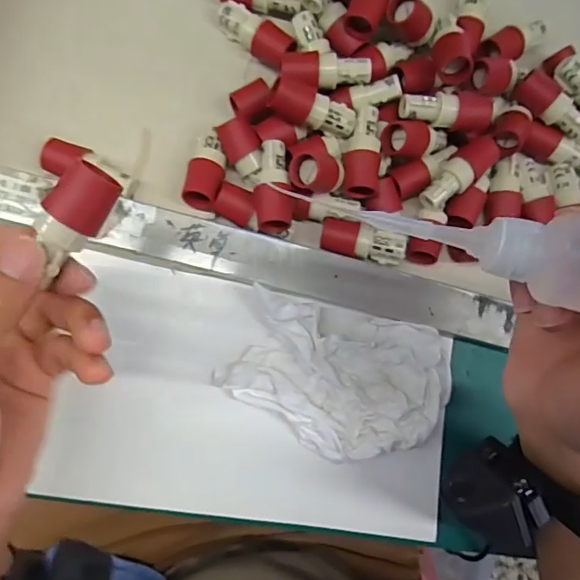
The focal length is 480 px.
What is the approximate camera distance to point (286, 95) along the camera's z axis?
28.4 centimetres

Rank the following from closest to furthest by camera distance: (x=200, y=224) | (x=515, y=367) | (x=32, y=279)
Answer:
(x=32, y=279) → (x=515, y=367) → (x=200, y=224)

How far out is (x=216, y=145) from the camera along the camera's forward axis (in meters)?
0.295

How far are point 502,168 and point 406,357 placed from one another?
14.3 cm

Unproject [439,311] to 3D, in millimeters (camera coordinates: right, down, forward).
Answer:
(94, 14, 302)

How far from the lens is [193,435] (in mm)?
311

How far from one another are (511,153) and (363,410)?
7.59 inches

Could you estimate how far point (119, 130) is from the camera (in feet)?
1.012

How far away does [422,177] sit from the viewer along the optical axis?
306mm

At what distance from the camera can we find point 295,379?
310mm

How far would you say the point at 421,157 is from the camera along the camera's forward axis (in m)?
0.306

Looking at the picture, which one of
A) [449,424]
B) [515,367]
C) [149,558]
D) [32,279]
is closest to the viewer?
[32,279]

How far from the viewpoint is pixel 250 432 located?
0.315 m

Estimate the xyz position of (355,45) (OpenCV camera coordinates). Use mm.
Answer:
(42, -156, 308)

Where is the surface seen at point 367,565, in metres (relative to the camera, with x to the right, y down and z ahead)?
(0.074, 0.263, 0.460)

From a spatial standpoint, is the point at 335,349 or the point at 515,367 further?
the point at 335,349

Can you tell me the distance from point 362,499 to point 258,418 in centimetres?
8.5

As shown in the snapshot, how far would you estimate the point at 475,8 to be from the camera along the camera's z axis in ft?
1.067

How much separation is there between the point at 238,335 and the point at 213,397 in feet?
0.147

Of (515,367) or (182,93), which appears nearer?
(515,367)

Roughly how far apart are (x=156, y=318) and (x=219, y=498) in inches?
4.74

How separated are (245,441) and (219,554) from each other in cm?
18.7

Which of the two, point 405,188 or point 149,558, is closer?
point 405,188
